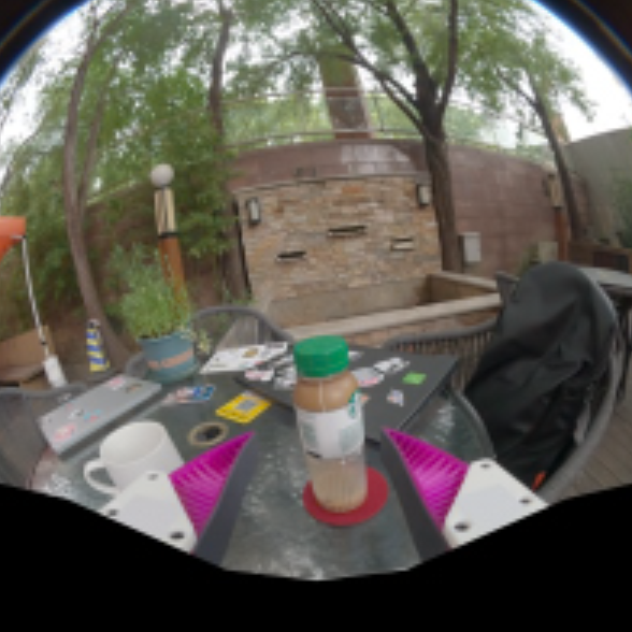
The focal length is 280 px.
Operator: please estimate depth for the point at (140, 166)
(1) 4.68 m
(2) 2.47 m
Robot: (2)
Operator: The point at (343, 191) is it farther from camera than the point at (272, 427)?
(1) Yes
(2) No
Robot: (1)
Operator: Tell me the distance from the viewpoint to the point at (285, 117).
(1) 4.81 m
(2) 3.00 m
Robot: (2)
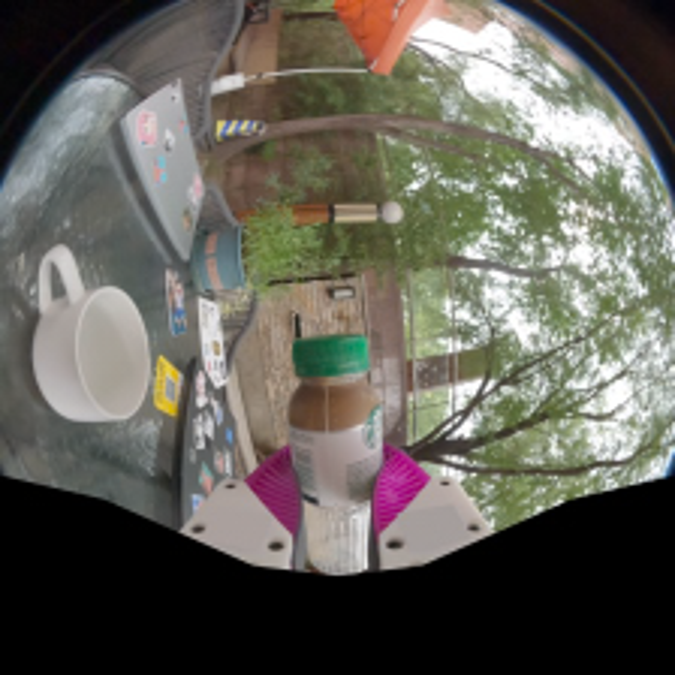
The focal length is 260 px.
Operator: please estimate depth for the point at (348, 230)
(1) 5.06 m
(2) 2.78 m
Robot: (2)
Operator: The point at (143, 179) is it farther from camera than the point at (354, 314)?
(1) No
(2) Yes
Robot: (1)
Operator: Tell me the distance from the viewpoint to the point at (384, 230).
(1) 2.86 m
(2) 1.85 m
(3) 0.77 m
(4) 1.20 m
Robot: (1)
